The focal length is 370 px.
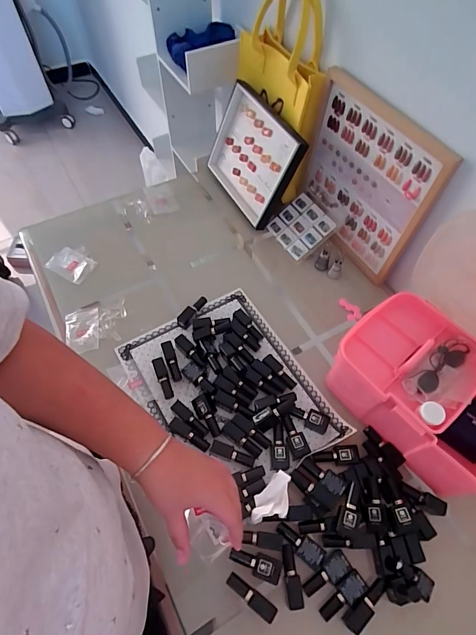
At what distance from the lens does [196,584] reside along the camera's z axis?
53.1 centimetres

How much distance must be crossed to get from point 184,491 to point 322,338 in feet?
1.49

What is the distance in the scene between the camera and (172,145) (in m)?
1.26

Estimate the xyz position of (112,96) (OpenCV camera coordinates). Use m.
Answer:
(-0.753, -1.333, 2.239)

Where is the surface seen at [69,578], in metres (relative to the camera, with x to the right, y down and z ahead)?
(-0.125, 0.194, 0.271)

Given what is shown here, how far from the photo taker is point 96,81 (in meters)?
2.23

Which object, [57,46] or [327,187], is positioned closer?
[327,187]

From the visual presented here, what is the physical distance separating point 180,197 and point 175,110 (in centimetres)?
32.4

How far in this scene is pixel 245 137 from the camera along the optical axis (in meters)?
0.88

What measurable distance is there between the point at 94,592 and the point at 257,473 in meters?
0.35

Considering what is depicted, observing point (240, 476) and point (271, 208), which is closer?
point (240, 476)

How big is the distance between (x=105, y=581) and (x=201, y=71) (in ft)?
3.25

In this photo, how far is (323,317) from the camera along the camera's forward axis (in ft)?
3.38

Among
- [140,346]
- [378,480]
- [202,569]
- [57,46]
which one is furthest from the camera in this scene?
[57,46]

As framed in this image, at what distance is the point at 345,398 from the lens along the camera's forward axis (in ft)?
2.19

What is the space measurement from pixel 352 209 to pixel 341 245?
9.2 centimetres

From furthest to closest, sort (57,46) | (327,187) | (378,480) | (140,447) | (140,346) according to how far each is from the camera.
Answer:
(57,46) → (327,187) → (140,346) → (378,480) → (140,447)

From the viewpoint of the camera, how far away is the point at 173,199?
93.7 cm

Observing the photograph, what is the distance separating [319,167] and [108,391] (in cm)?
68.5

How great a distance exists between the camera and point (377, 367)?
0.61 m

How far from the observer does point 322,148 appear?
0.81 m

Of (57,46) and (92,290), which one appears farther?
(57,46)

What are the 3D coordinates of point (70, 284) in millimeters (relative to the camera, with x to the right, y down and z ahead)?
(-399, -78, 877)
